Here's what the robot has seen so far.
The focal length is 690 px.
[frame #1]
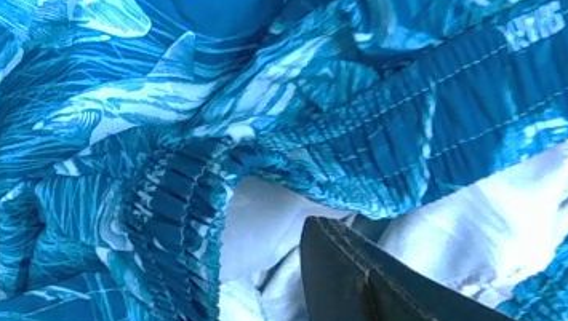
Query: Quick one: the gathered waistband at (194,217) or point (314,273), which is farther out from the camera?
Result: The gathered waistband at (194,217), I'd say.
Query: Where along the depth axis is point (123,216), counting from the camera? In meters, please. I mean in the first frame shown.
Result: The depth is 0.21 m.
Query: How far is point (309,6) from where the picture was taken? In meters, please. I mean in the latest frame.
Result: 0.22 m or so.
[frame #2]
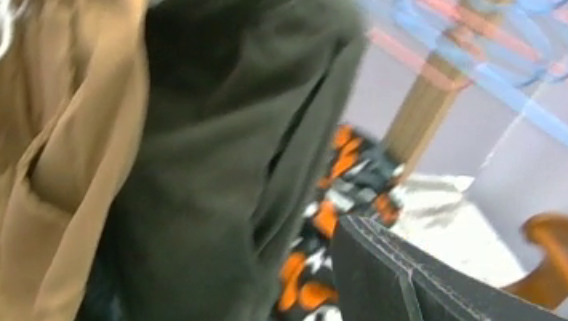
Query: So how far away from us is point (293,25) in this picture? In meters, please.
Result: The camera is 0.39 m from point (293,25).
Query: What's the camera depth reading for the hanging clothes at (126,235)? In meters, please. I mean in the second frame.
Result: Estimated at 0.50 m.
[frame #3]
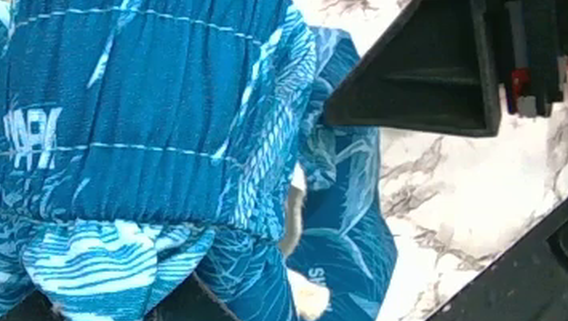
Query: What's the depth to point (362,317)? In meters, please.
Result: Estimated at 0.39 m.
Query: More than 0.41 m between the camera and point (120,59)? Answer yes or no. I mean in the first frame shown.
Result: No
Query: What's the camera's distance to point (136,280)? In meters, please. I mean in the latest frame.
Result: Roughly 0.09 m.
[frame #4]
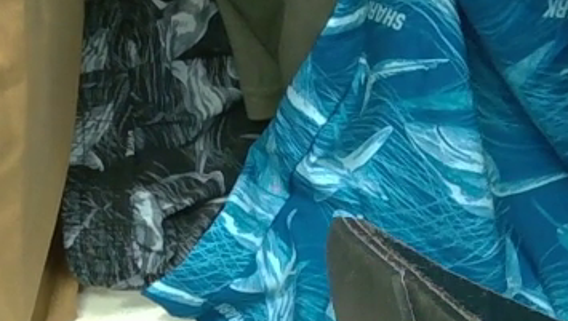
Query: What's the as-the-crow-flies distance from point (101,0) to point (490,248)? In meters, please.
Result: Around 0.25 m.
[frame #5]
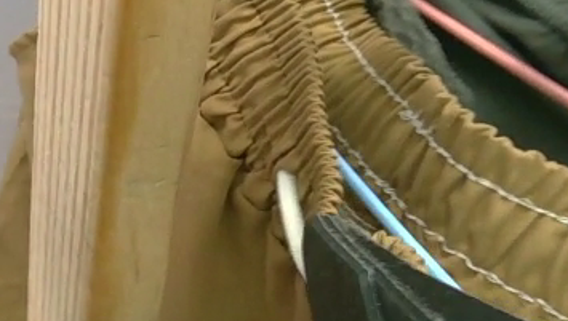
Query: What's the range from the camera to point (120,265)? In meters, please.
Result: 0.12 m.
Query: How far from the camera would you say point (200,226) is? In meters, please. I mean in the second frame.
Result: Around 0.43 m.
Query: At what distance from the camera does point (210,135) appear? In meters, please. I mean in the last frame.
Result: The depth is 0.19 m.
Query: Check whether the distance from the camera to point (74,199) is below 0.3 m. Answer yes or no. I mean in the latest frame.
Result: Yes
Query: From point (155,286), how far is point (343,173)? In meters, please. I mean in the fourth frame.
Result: Close to 0.11 m.
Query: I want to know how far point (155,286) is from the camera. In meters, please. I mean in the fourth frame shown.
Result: Around 0.36 m.
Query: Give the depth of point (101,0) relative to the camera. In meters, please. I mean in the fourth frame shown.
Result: Close to 0.39 m.
